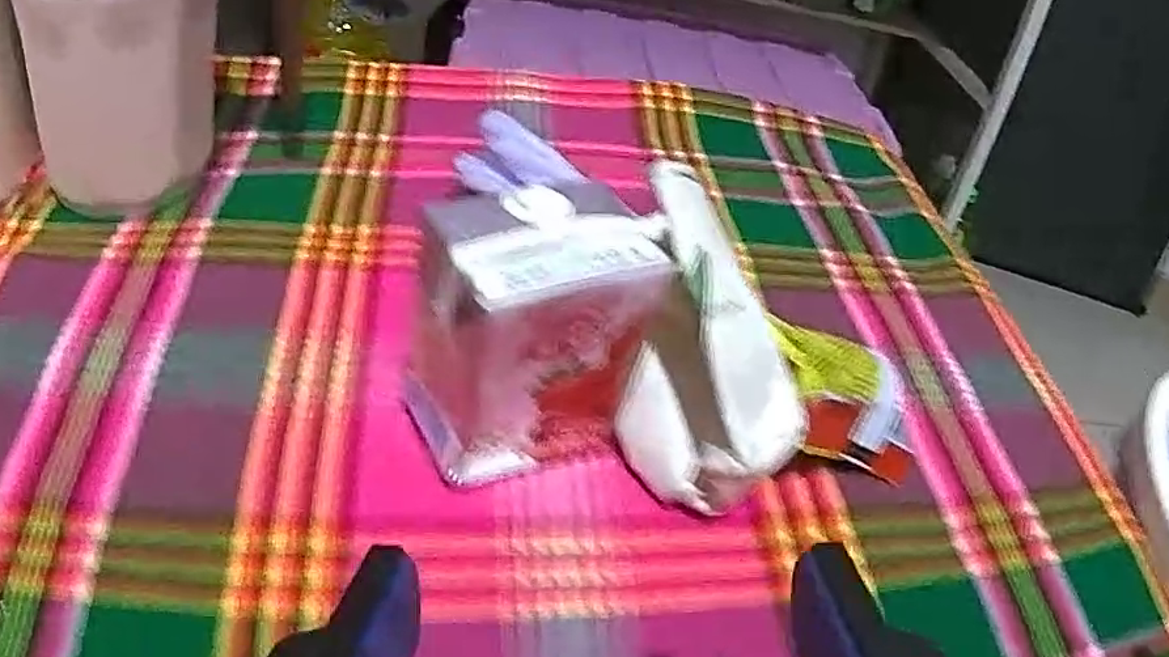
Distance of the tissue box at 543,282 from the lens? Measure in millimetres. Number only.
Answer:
172
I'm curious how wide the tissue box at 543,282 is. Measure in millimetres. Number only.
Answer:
55
